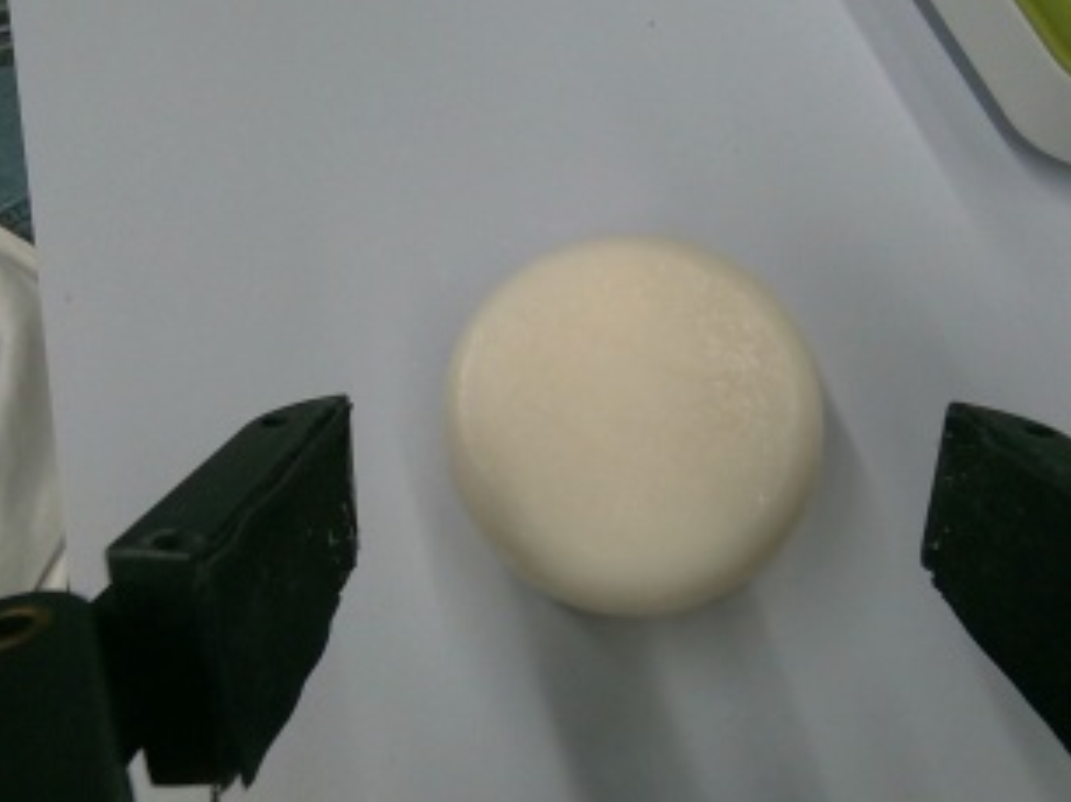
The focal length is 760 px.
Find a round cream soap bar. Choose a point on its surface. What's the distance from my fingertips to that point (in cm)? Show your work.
Where the fingertips would meet: pixel (625, 425), depth ~ 11.2 cm
Round cream soap bar: pixel (635, 422), depth ~ 12.1 cm
Forward = object depth - fingertip depth = 12.1 - 11.2 = 0.9 cm
Right of the fingertips ~ 0.2 cm
Down from the fingertips ~ 0.0 cm
Straight-line distance = sqrt(forward**2 + right**2 + down**2) = sqrt(0.9**2 + 0.2**2 + 0.0**2) = 0.9 cm
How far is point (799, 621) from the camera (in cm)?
14.5
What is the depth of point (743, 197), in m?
0.175
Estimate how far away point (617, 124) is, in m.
0.184
